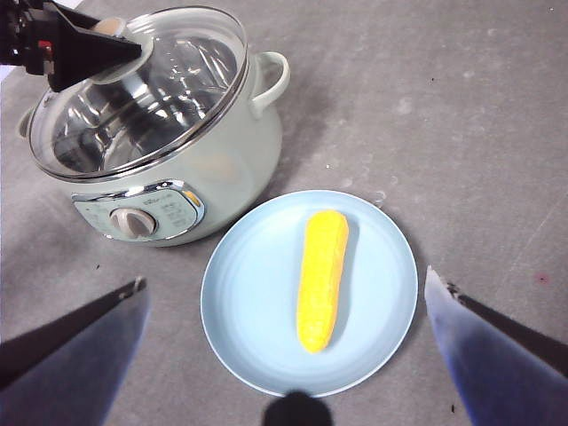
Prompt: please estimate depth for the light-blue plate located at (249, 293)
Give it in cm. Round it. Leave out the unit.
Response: 39

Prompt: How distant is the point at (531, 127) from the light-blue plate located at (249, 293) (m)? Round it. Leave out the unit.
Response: 0.34

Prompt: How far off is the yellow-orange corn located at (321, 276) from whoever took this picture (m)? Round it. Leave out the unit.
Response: 0.35

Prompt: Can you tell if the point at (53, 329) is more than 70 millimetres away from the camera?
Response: Yes.

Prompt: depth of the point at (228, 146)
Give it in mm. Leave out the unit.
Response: 367

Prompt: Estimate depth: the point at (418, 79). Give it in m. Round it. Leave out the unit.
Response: 0.50

